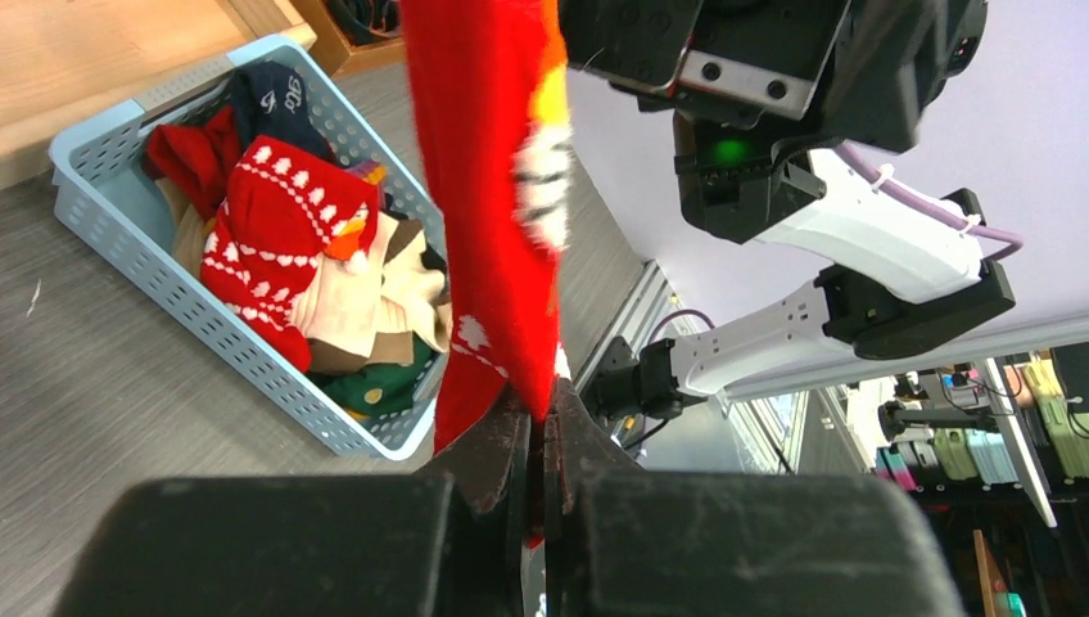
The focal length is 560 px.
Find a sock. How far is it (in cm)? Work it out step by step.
Position in the image: (293, 202)
Edges: (247, 323), (314, 159)
Apparent size = sqrt((314 - 247)^2 + (323 - 159)^2) = 177 px
Physical size ≈ 12.8 cm
Depth = focal length * physical size / apparent size = 560 * 12.8 / 177 = 40.5 cm
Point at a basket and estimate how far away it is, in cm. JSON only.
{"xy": [85, 160], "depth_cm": 33.7}
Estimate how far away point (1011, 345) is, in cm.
75.5
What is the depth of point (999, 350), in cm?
76.9
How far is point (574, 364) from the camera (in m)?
0.735
